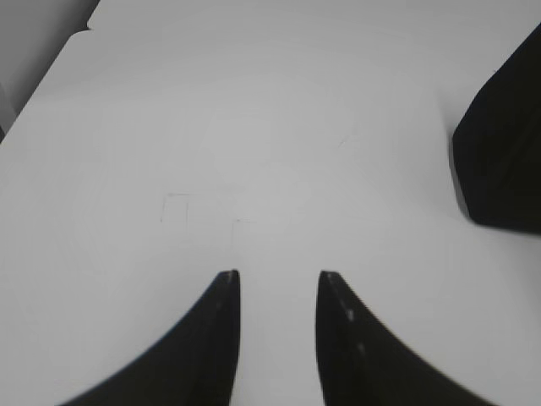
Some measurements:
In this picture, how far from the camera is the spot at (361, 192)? I'd say 19.2 in.
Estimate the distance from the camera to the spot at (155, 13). Roughly 28.9 in.
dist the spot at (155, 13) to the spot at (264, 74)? Roughly 10.0 in in a straight line.
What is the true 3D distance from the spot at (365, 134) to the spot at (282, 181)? Just about 5.5 in.
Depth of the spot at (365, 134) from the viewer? The camera is 21.7 in from the spot at (365, 134).
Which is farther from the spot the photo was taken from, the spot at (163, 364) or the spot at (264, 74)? The farther one is the spot at (264, 74).
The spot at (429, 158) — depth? Estimated at 20.6 in.
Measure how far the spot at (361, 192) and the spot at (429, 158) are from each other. My estimate is 4.3 in.
